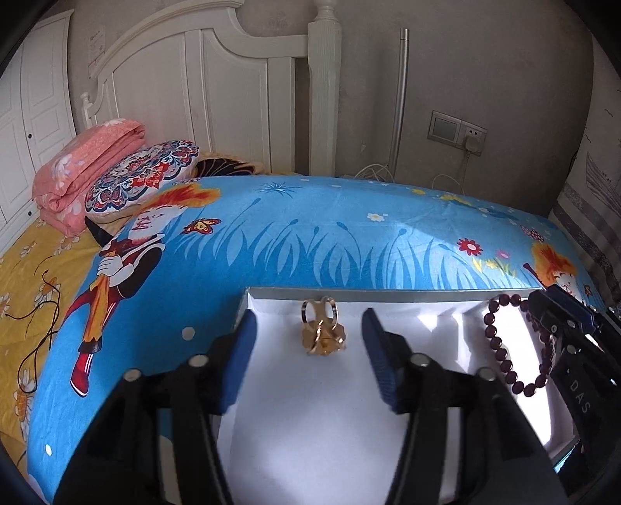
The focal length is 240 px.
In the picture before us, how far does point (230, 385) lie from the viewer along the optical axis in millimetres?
72

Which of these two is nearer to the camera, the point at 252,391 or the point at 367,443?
the point at 367,443

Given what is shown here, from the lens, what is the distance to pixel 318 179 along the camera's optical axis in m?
0.343

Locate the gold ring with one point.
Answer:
[322, 330]

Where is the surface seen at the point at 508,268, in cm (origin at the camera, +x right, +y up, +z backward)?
(24.9, -1.6, -22.3)

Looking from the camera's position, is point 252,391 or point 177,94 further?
point 177,94

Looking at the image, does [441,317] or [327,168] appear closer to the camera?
[441,317]

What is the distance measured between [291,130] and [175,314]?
0.617m

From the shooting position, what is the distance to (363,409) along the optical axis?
13.0cm

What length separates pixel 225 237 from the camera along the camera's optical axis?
252 millimetres

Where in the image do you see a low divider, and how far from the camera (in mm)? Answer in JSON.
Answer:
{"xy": [460, 334], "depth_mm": 161}

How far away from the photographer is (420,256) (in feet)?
0.780

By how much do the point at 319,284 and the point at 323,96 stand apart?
533 millimetres

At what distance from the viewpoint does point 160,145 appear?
55.6cm

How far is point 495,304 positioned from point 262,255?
8.87 inches

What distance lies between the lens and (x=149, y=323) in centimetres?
17.2

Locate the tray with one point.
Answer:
(349,289)

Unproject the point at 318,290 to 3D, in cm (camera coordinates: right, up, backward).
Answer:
(0.6, -2.4, -16.5)

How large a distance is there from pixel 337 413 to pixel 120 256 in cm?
28.1

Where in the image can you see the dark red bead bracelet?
(505, 350)

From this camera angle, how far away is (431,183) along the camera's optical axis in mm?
635
